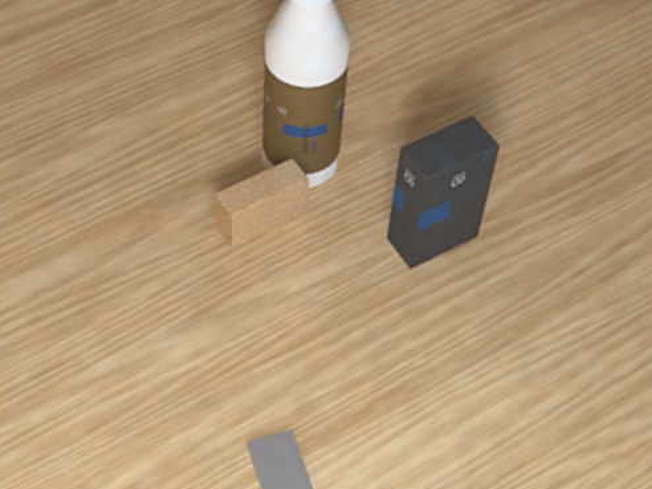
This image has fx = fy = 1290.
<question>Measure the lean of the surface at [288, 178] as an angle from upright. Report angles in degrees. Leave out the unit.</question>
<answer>89</answer>
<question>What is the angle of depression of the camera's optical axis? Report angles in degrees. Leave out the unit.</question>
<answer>54</answer>
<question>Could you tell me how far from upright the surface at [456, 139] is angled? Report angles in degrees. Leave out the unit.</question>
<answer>90</answer>
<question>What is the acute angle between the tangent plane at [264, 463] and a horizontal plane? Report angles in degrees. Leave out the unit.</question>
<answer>0</answer>
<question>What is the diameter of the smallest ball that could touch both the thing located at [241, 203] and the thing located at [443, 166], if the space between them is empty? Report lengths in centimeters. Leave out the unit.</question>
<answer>5.8</answer>
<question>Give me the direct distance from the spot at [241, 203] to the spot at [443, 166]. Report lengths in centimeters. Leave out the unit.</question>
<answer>13.8</answer>
